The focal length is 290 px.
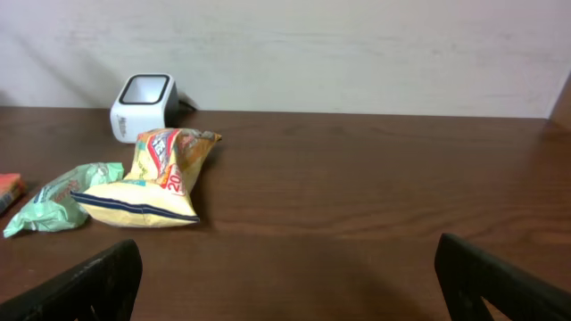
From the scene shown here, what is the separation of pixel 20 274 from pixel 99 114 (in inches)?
15.69

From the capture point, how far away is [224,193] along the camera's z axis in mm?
380

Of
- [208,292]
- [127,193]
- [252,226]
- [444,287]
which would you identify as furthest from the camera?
[252,226]

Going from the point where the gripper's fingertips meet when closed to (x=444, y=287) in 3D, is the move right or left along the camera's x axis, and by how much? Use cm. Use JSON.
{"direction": "right", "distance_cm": 5.2}

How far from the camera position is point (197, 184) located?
0.40 m

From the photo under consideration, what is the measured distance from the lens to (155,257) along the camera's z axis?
29.2cm

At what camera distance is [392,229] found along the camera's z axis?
0.33m

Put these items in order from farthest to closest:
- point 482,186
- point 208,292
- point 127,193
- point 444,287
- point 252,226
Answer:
point 482,186 > point 252,226 > point 127,193 > point 208,292 > point 444,287

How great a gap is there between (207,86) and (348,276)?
0.47 m

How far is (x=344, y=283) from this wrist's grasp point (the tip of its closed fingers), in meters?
0.20

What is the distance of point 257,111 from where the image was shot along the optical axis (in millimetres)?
619

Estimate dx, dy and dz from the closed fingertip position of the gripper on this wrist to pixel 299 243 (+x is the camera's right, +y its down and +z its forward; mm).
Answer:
(18, 56, 215)

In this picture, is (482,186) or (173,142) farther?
(482,186)

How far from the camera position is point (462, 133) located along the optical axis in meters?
0.55

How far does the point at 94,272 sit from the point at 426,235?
329 millimetres

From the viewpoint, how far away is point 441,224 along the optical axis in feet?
1.10

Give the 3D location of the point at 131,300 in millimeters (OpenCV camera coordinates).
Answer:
(-46, 43, 87)

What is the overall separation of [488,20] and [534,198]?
1.106 ft

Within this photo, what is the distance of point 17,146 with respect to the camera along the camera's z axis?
0.48 meters

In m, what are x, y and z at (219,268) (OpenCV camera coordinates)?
(-0.061, 0.107, 0.281)

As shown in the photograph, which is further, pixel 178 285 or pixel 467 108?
pixel 467 108

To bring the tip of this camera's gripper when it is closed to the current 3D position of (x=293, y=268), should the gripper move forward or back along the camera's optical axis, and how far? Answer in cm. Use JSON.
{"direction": "forward", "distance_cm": 18.8}

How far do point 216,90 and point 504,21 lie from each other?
21.87 inches

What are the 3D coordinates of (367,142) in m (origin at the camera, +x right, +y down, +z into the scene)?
(0.147, -0.030, 0.507)

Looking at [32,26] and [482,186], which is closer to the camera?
[482,186]

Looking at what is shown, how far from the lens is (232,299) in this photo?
0.26 metres

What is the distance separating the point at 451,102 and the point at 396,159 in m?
0.25
